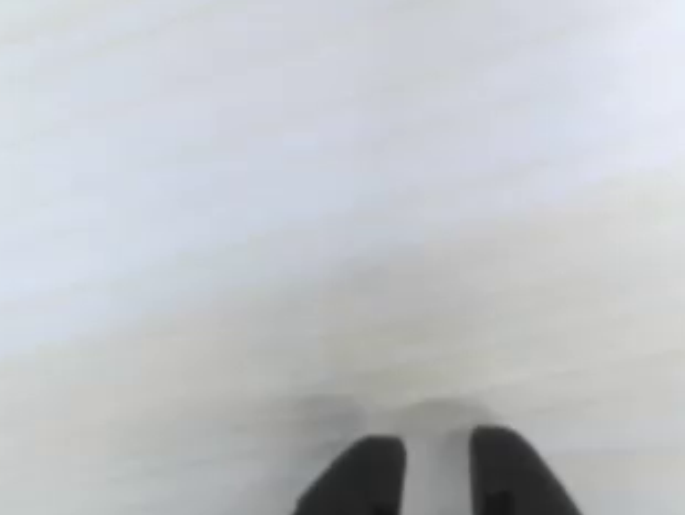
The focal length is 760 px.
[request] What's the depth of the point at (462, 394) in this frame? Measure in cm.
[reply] 11.9 centimetres
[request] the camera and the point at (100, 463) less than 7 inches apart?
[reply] yes
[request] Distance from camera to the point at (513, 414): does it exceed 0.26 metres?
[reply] no
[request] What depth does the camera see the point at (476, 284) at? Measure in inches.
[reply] 4.6 inches
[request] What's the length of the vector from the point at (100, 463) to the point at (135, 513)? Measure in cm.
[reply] 1.0 centimetres
